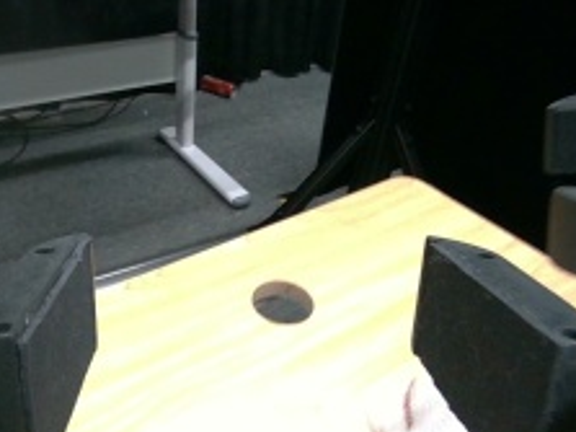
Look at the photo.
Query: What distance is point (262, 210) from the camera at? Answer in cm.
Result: Estimated at 166.5 cm.
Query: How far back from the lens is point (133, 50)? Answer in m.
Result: Depth: 1.615 m.
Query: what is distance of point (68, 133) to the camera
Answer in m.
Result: That's 1.875 m.
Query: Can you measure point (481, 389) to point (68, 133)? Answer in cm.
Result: Roughly 198.0 cm in a straight line.
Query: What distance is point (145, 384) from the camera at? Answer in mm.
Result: 368 mm.
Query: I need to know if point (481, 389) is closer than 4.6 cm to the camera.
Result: Nope
